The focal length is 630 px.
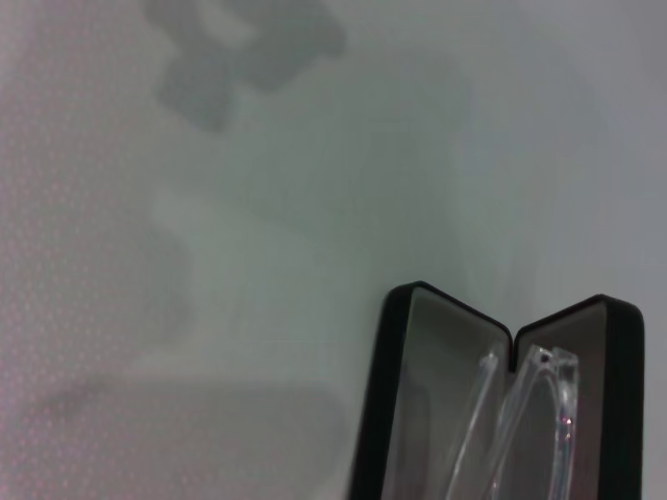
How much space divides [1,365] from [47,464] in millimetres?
29

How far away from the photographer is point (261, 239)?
228mm

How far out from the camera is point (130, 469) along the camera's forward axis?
18.3cm

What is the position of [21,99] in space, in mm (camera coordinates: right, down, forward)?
(-95, -45, 189)

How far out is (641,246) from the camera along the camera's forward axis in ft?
1.362

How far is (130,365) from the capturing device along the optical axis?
189mm

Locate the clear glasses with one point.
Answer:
(526, 417)

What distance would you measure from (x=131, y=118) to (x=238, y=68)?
4.9cm

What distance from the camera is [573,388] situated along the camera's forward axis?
0.223 m

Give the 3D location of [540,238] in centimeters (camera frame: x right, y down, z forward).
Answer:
(10.7, -0.7, 33.9)

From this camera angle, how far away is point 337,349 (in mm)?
239

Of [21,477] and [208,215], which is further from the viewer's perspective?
[208,215]

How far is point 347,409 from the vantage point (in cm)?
23.5

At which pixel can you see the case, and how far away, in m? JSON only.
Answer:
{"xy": [394, 395], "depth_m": 0.228}

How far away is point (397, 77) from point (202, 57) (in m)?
0.098

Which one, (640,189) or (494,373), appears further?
(640,189)

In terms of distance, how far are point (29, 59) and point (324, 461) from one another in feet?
0.532

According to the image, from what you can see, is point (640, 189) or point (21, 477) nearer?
point (21, 477)

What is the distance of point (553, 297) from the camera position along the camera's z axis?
33.3cm
